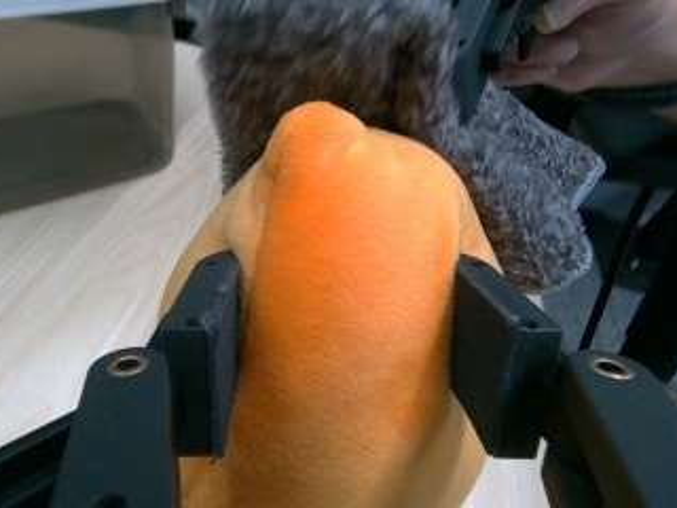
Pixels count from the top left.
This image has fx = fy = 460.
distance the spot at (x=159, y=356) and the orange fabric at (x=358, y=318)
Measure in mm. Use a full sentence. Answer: The estimated distance from the orange fabric at (x=358, y=318) to the spot at (x=159, y=356) is 36 millimetres.
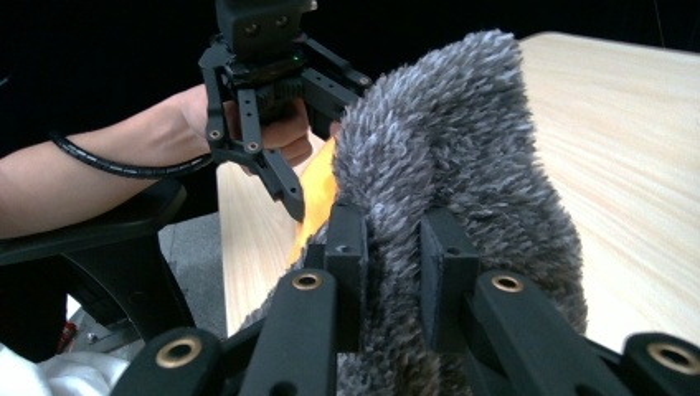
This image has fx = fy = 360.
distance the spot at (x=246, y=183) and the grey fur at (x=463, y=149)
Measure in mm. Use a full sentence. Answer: The estimated distance from the grey fur at (x=463, y=149) to the spot at (x=246, y=183) is 413 millimetres.
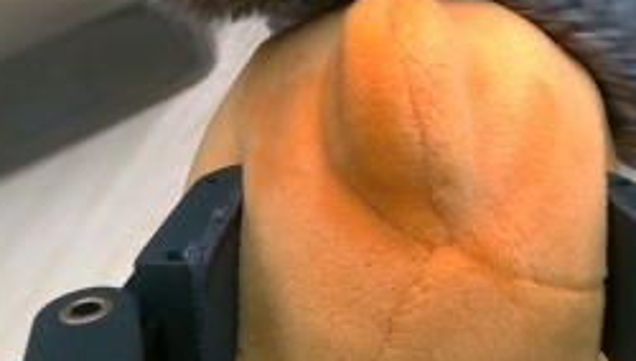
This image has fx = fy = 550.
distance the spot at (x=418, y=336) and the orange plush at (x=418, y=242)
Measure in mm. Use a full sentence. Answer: The estimated distance from the orange plush at (x=418, y=242) to the spot at (x=418, y=336) is 12 millimetres.
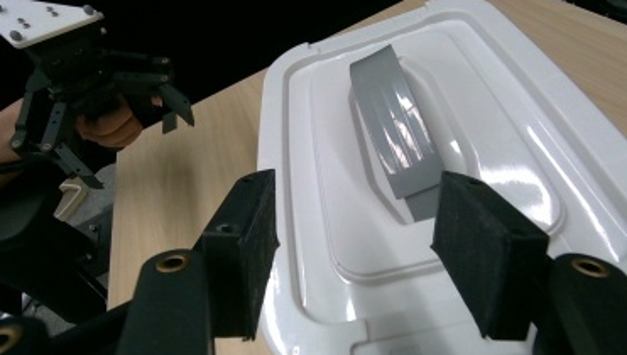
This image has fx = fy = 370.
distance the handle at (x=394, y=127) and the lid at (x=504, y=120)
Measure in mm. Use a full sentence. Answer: The estimated distance from the lid at (x=504, y=120) to the handle at (x=394, y=127) is 63 millimetres.
